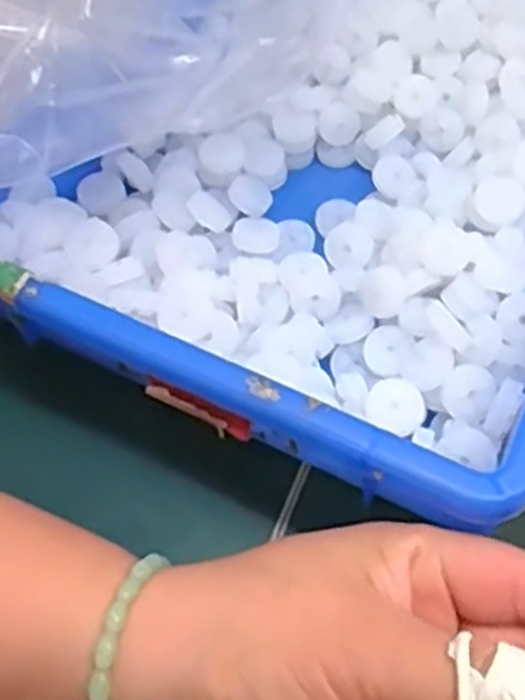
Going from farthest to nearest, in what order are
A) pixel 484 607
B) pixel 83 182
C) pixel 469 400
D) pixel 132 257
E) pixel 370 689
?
pixel 83 182 > pixel 132 257 > pixel 469 400 > pixel 484 607 > pixel 370 689

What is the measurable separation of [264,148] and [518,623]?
242 mm

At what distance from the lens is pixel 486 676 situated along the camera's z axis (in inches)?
7.86

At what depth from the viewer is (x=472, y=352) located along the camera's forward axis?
11.92 inches

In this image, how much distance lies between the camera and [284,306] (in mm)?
333

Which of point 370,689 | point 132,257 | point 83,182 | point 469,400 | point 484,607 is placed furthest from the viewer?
point 83,182

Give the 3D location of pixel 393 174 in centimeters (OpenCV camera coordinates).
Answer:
(6.1, -8.2, 36.8)

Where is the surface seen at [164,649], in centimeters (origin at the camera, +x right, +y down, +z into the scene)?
(-2.4, 7.5, 22.2)

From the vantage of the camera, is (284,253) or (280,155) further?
(280,155)

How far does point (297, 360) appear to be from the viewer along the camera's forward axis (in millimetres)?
313

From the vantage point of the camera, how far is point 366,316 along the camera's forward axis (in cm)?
33.1

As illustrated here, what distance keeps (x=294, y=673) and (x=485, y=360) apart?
0.139 meters

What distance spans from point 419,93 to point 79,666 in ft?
0.910

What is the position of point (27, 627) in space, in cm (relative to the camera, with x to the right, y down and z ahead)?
(-5.9, 7.0, 22.7)

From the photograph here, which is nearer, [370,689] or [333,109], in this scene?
[370,689]

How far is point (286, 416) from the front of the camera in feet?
0.855

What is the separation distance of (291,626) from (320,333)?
138 millimetres

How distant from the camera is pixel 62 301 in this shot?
28.8cm

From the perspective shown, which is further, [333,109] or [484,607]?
[333,109]

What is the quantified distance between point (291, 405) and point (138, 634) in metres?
0.077

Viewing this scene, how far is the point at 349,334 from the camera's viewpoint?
1.084 feet

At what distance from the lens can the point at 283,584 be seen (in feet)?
0.743
